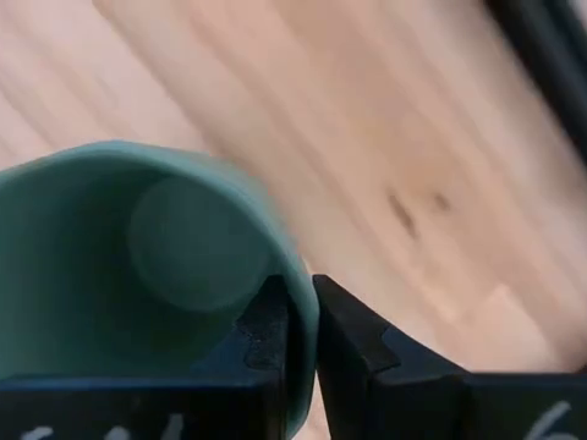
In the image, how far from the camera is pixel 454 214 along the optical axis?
0.21 metres

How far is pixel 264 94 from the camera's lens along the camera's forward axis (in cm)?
18.6

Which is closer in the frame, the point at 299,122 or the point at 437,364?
the point at 437,364

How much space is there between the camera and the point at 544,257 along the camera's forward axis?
223 mm

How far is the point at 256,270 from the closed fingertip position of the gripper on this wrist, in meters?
0.05

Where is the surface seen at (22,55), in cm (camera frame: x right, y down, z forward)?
(-12.1, -7.3, 16.6)

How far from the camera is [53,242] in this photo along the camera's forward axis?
4.69 inches

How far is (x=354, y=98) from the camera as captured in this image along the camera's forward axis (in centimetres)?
19.3

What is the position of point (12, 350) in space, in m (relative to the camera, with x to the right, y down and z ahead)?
(-0.078, 0.036, 0.103)

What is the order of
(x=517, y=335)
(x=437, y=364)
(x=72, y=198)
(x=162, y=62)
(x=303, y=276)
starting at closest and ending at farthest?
(x=437, y=364) → (x=303, y=276) → (x=72, y=198) → (x=162, y=62) → (x=517, y=335)

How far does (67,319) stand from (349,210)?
0.13 metres

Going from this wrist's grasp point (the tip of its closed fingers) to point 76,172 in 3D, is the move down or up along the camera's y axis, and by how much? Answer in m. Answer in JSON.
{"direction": "up", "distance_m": 0.031}

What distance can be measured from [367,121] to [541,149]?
9.4cm

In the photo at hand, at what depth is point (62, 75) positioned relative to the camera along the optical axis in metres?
0.17

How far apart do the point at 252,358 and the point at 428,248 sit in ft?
0.55

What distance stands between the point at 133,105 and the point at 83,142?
29 millimetres

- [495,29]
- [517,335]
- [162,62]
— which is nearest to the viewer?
[162,62]

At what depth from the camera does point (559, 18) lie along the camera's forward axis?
7.39 inches

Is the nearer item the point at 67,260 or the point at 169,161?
the point at 169,161

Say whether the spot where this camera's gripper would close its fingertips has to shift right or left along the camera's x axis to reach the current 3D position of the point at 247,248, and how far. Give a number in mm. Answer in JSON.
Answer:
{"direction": "left", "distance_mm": 21}

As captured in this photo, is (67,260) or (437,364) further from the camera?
(67,260)

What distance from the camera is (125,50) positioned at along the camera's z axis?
173 mm

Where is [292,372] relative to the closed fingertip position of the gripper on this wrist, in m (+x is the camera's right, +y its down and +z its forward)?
(-0.003, 0.015, -0.023)

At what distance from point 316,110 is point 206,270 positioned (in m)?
0.09

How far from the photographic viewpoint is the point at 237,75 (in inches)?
7.19

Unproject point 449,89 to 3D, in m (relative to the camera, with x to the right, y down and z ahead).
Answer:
(0.076, -0.064, 0.200)

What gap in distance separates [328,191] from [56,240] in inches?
4.84
